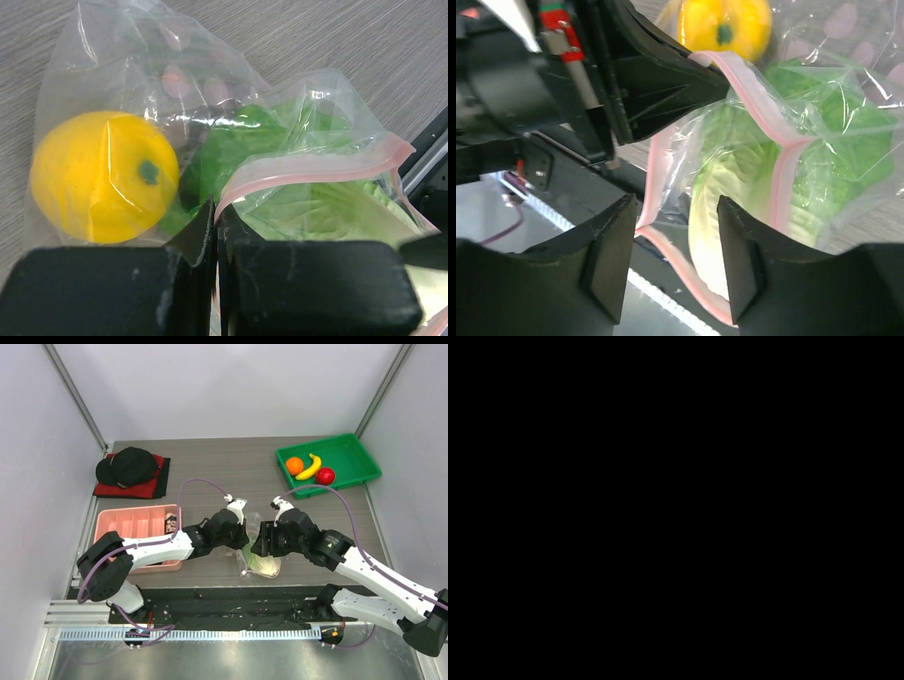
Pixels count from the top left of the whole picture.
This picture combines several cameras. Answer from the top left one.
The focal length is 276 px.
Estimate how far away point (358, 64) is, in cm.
30.6
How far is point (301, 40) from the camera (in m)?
0.273
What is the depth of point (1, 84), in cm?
17.6
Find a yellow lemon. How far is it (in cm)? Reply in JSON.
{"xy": [104, 175], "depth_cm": 13.7}
